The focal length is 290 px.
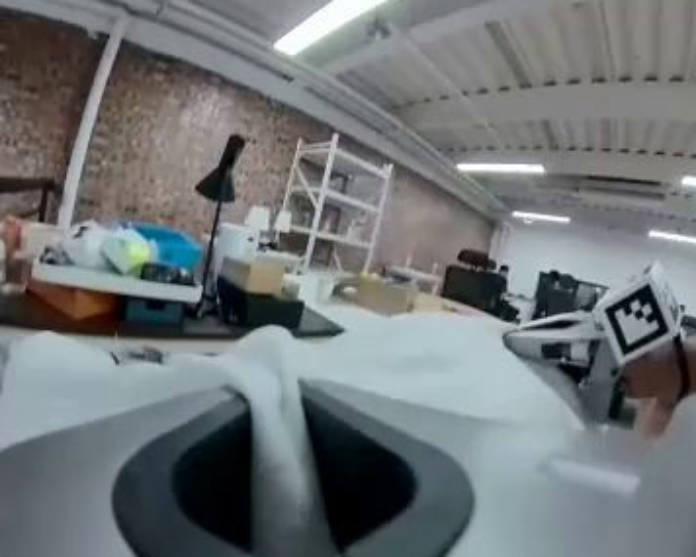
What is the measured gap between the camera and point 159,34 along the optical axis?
69.41 inches

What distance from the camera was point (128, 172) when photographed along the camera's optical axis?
2.020 meters

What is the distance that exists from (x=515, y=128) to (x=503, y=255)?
2.844 meters

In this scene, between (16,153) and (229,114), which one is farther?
(229,114)

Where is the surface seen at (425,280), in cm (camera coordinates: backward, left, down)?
(-484.7, -123.5, 4.1)

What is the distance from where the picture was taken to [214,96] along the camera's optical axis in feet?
7.730

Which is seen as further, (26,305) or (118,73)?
(118,73)

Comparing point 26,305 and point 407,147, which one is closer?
point 26,305

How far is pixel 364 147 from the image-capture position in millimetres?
3890

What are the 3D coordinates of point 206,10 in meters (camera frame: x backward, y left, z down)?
(-1.605, 1.032, -2.158)

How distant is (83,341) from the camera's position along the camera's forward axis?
47.0 centimetres

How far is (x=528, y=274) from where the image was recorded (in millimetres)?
5557

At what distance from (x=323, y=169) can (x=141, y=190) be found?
212.6cm

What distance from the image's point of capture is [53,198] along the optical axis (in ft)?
5.342

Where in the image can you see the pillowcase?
[423, 370]

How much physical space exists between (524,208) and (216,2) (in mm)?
6045

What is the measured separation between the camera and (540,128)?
343.8cm

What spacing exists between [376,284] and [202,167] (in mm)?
2204
